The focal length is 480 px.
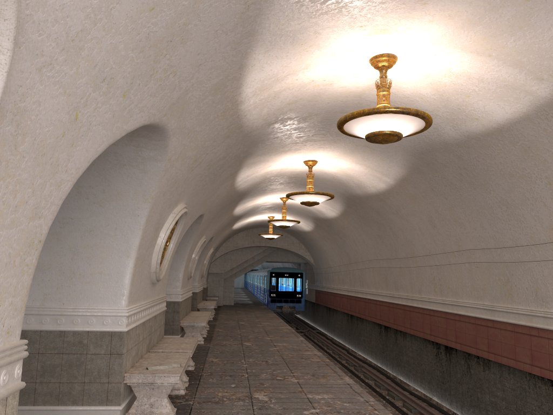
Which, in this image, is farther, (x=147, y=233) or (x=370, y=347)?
(x=370, y=347)

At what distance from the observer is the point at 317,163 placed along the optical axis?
1019 cm

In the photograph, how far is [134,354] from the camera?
19.0 ft

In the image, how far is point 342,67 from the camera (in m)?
5.42

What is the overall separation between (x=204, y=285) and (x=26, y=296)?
68.1ft

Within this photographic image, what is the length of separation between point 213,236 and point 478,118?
1134 cm

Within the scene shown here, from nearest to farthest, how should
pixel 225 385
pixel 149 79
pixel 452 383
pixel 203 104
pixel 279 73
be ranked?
pixel 149 79 < pixel 203 104 < pixel 279 73 < pixel 225 385 < pixel 452 383

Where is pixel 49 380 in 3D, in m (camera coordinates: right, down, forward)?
(-2.42, 1.85, 5.11)

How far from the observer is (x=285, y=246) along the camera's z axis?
79.4 feet

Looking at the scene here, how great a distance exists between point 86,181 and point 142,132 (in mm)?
1106

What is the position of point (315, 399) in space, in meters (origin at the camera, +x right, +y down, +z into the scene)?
(0.52, 2.56, 6.40)

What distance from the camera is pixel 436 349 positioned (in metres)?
10.5

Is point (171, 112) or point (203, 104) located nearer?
point (171, 112)

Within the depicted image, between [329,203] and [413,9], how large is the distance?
390 inches

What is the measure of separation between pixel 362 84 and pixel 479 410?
6.38m

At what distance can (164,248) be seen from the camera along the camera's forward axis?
7.25m

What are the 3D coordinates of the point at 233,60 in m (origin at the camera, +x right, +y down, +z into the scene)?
(-0.37, -1.25, 4.08)

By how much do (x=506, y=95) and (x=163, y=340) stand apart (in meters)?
6.21

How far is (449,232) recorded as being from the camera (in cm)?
912

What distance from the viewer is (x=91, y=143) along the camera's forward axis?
290cm

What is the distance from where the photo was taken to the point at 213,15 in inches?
125

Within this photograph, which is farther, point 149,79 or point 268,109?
point 268,109

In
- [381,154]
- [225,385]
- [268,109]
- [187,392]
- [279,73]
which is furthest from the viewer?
[381,154]
